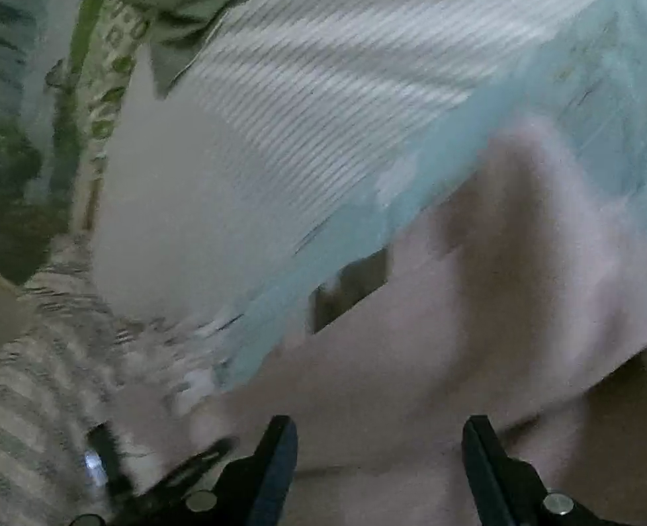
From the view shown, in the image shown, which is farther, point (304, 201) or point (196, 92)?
point (304, 201)

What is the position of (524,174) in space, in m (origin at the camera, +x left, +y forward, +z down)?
(-0.135, 0.252, -0.065)

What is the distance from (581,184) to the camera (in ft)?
0.72

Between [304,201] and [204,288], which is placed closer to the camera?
[304,201]

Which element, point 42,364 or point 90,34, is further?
point 42,364

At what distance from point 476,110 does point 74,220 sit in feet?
3.30

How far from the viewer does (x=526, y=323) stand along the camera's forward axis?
0.20 metres

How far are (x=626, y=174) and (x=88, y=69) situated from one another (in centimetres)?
73.4

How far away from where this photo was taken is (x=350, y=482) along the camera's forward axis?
0.26 metres

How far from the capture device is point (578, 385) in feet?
0.55

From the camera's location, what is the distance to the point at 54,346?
696 mm

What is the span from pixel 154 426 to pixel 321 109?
597 mm

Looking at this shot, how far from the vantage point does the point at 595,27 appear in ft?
0.84

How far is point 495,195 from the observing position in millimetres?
273

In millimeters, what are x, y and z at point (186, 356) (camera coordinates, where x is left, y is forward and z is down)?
(269, 742, 173)

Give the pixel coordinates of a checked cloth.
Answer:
(10, 412)

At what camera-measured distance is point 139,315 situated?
80.6 centimetres

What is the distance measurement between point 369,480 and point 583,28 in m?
0.42
